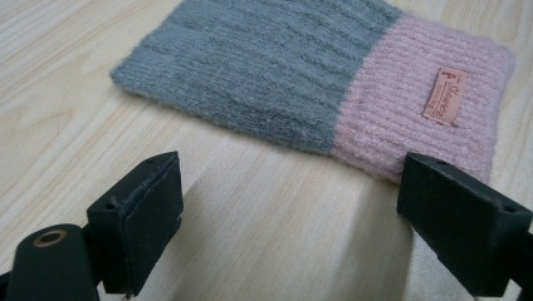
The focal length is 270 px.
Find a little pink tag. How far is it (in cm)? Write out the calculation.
Pixel: (443, 105)
Endpoints: (434, 90), (461, 101)
Size in pixels = √((461 - 434)² + (101 - 90)²) = 29 px
Real size ≈ 1.2 cm
Depth = focal length · real size / size in pixels = 270 · 1.2 / 29 = 11.2 cm
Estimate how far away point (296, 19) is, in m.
0.137
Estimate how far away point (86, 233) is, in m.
0.061
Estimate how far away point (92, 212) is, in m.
0.058
